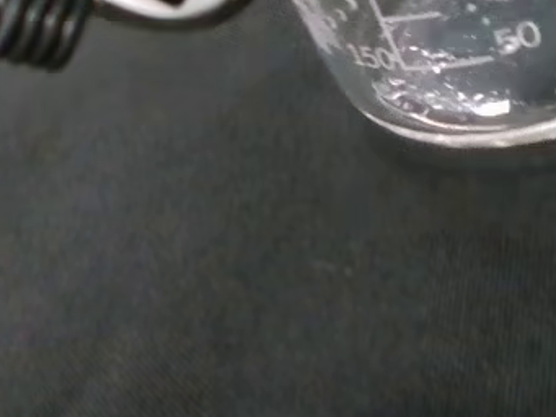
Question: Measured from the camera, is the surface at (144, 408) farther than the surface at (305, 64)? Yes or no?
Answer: No

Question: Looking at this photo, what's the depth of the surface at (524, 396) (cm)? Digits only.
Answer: 12.1

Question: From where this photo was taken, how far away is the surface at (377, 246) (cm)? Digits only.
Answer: 14.7

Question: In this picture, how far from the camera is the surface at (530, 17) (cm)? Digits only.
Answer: 14.0

